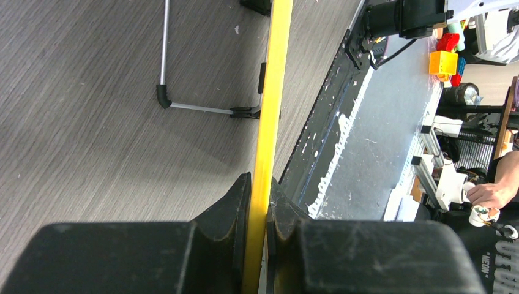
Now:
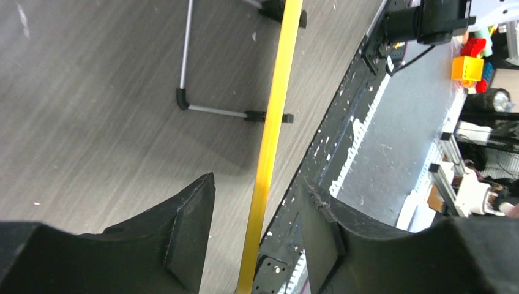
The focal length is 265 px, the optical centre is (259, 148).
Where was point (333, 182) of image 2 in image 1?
[322, 178]
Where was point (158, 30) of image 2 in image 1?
[133, 21]
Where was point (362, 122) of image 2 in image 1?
[348, 117]
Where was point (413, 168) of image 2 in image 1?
[397, 161]
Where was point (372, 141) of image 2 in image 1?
[358, 136]
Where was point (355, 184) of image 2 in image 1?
[343, 180]
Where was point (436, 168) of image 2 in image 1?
[418, 160]
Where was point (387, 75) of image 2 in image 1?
[370, 69]
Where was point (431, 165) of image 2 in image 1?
[413, 157]
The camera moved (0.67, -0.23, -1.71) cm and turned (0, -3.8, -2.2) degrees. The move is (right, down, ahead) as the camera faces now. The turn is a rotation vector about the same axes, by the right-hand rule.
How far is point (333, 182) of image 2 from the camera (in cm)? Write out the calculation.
Same point in image 1: (322, 178)
Lens distortion: small
Corrected for the turn = (322, 178) rotated by (0, 3.8, 2.2) degrees = (340, 181)
Disparity in x = 340 - 333 = 7 px, too small to triangulate
Depth: about 51.6 cm
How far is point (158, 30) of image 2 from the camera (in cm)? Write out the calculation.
Same point in image 1: (133, 21)
Lens distortion: small
Corrected for the turn = (133, 21) rotated by (0, 3.8, 2.2) degrees = (159, 20)
Disparity in y = 20 - 30 = -10 px
Pixels from centre = 20 - 148 = -128 px
Depth = (focal length * move down - pixels from centre * move ahead) / disparity = (265 * (-0.23) - (-128) * (-1.71)) / (-10) = (-60.95 - 218.88) / (-10) = -279.83 / (-10) = 28.0 cm
